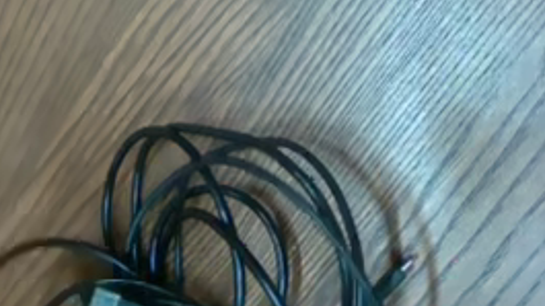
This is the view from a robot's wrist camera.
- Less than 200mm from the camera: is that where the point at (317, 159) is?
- no
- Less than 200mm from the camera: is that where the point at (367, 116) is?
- no
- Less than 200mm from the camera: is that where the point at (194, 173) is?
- no
